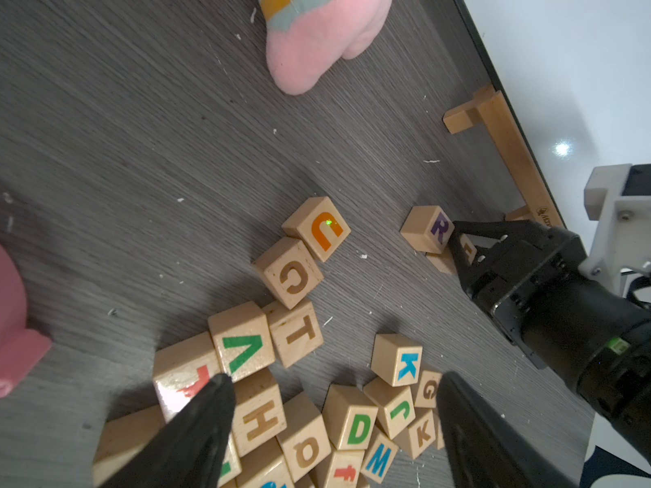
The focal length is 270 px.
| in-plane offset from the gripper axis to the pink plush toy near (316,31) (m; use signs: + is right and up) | [-0.01, 0.11] |
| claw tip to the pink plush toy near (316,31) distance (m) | 0.16 |
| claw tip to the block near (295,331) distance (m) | 0.07 |
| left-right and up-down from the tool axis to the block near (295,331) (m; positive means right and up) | [-0.02, -0.04] |
